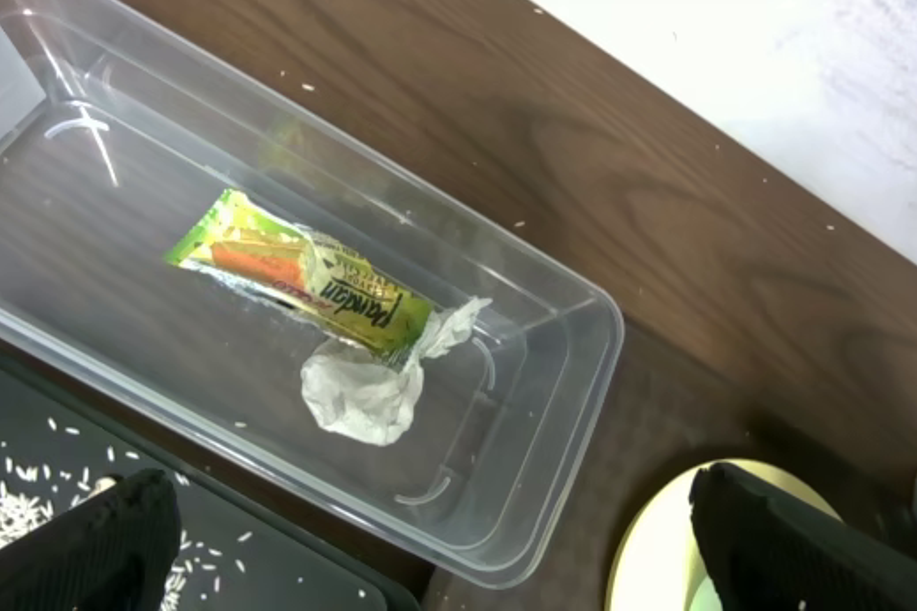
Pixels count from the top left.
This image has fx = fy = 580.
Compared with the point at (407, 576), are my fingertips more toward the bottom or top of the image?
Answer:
The fingertips are closer to the top edge than the point at (407, 576).
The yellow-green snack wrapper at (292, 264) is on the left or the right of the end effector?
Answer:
Left, as far as I can tell.
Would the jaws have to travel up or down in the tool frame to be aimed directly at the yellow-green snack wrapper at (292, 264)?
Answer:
Move the gripper down.
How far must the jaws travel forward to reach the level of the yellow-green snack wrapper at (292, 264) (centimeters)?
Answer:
20.6cm forward.
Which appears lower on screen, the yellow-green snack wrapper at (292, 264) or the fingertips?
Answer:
In the frame, the fingertips appear lower than the yellow-green snack wrapper at (292, 264).
